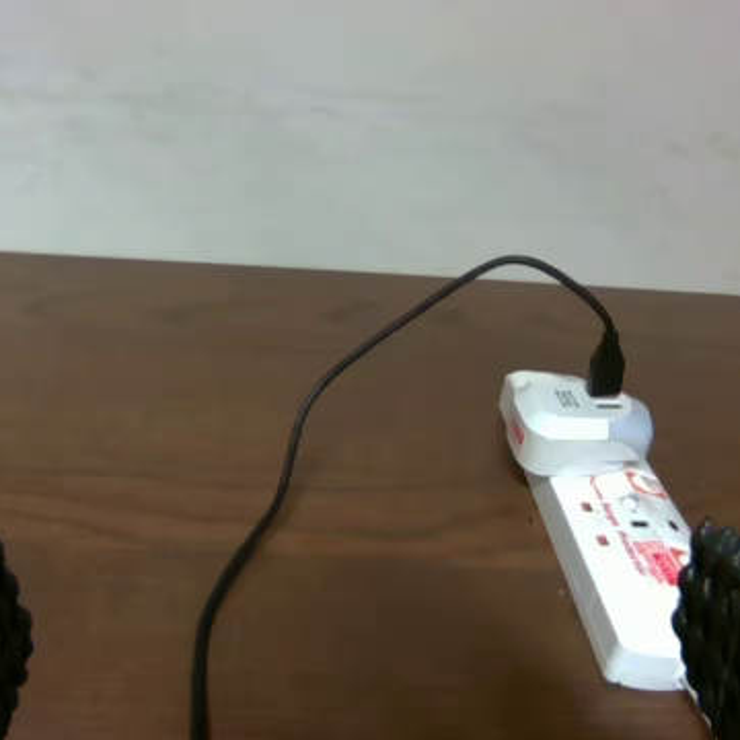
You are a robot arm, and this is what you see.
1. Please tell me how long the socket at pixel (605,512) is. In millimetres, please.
153 millimeters.
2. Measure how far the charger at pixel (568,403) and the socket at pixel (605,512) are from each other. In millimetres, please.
57 millimeters.
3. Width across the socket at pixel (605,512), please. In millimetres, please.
63 millimeters.
